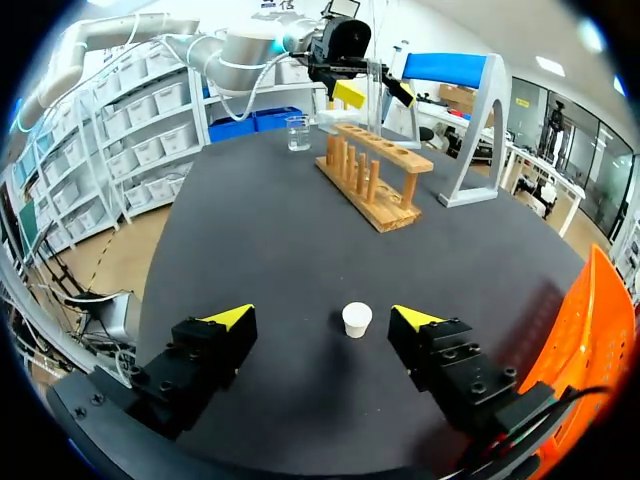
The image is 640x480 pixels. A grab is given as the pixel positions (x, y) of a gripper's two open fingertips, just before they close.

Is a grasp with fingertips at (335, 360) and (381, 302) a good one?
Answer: Yes

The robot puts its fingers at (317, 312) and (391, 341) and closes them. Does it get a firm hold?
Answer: Yes

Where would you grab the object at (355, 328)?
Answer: [[328, 320], [381, 331]]

